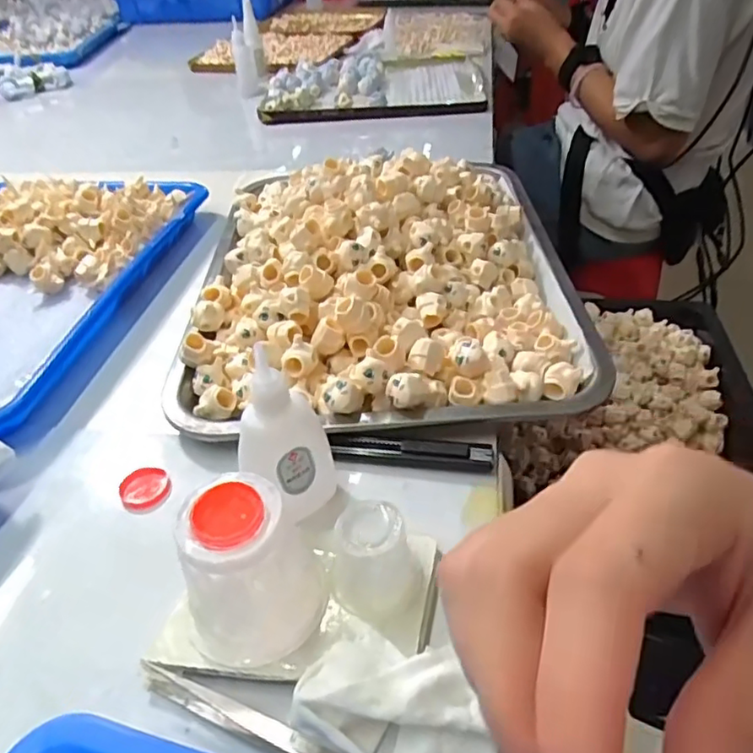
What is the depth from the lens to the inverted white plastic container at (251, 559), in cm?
22.8
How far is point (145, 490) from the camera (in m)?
0.31
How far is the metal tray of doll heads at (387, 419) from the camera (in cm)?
42.5
